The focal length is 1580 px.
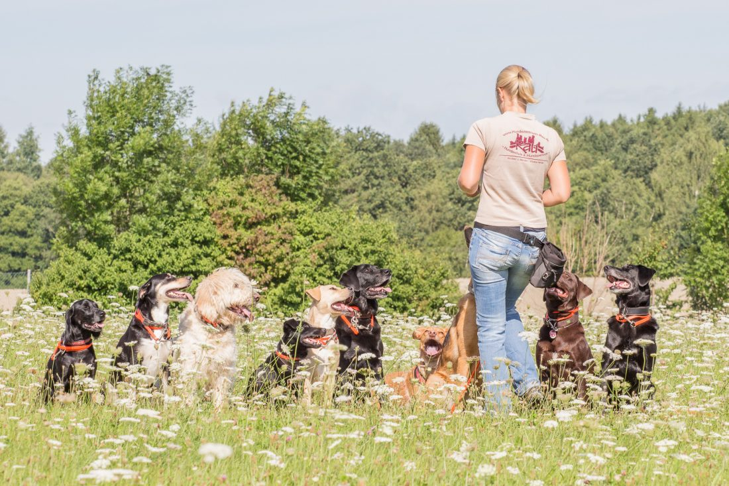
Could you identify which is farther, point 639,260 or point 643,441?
point 639,260

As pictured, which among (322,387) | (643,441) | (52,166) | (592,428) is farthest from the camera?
(52,166)

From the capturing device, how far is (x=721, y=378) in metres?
14.6

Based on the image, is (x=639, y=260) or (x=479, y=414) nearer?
(x=479, y=414)

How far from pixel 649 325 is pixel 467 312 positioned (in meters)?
1.84

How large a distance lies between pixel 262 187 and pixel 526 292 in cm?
2692

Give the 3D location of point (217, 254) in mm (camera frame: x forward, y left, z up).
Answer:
(58875, 5475, -445)

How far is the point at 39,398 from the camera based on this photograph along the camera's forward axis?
12.0 m

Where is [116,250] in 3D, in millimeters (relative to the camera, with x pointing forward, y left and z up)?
(55219, 8682, -255)

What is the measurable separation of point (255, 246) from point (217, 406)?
47.0 metres

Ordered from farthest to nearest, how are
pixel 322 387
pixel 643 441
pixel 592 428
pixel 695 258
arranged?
pixel 695 258 → pixel 322 387 → pixel 643 441 → pixel 592 428

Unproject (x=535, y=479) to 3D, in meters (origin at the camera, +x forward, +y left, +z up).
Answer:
(8.16, -0.89, -1.22)

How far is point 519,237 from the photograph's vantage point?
11602 millimetres

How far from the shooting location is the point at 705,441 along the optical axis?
9922 millimetres

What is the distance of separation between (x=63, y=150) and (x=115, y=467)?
5335 cm

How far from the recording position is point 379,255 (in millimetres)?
52594

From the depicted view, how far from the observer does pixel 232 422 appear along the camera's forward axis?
948 centimetres

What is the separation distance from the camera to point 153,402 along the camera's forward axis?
12.1 metres

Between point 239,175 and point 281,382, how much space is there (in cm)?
5605

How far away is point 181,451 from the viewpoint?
8781 mm

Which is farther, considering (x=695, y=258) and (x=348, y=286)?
(x=695, y=258)

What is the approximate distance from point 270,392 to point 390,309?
33743 mm

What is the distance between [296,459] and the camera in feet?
27.4
